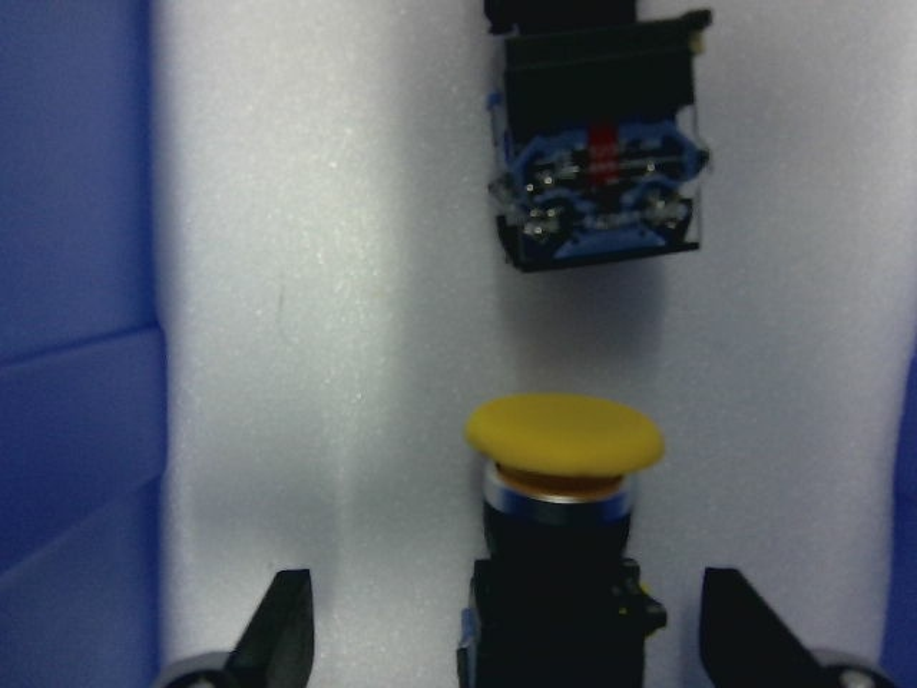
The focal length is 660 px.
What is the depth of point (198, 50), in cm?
13.8
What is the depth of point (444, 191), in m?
0.144
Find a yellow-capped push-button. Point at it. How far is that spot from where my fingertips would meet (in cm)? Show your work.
Where the fingertips would meet: at (513, 585), depth ≈ 16.0 cm
Yellow-capped push-button: at (562, 436), depth ≈ 13.0 cm
Ahead = object depth − fingertip depth = 13.0 − 16.0 = -3.0 cm
Right of the fingertips ≈ 0.7 cm
Down from the fingertips ≈ -4.0 cm
Straight-line distance = √(ahead² + right² + down²) = √((-3.0)² + 0.7² + (-4.0)²) = 5.0 cm
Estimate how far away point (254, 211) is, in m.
0.143
